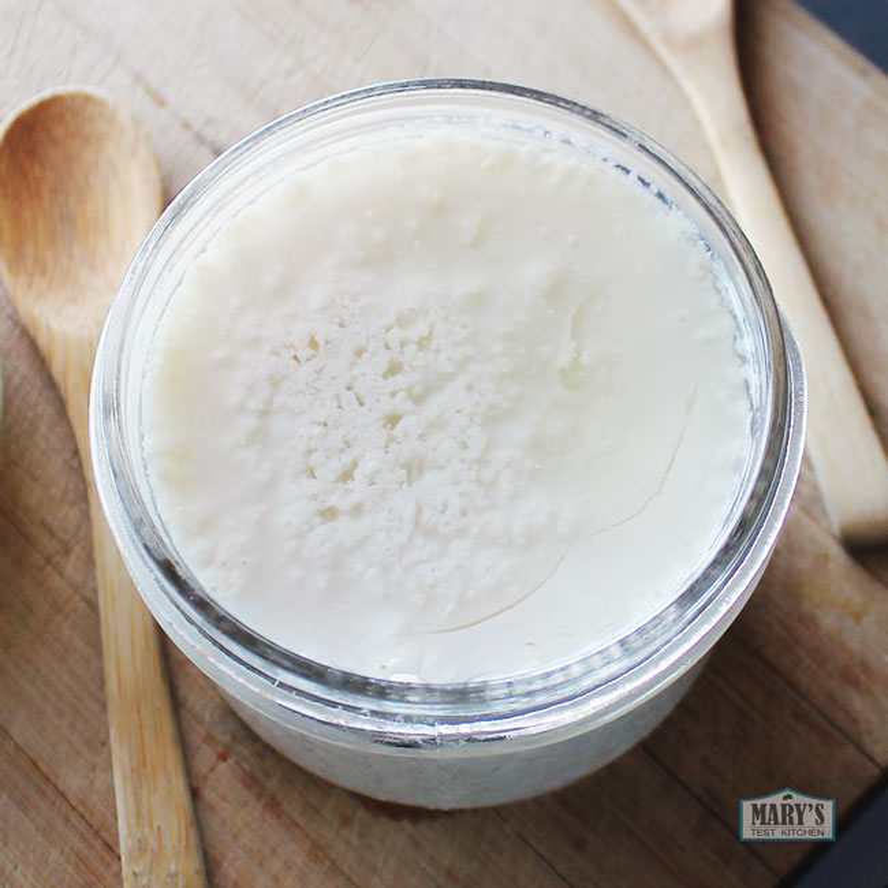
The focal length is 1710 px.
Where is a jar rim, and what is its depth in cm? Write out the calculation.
Position in the image: (462, 696)
Endpoints: (96, 461), (784, 504)
Apparent size = √((784 - 96)² + (504 - 461)²) = 689 px
Real size ≈ 9.6 cm
Distance = focal length · real size / apparent size = 1710 · 9.6 / 689 = 23.8 cm
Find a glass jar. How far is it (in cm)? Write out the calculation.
Position in the image: (456, 715)
Endpoints: (364, 92), (511, 797)
Apparent size = √((511 - 364)² + (797 - 92)²) = 720 px
Real size ≈ 10.5 cm
Distance = focal length · real size / apparent size = 1710 · 10.5 / 720 = 24.9 cm
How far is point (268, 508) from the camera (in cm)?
24.6
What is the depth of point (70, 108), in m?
0.30
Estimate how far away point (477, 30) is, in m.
0.32
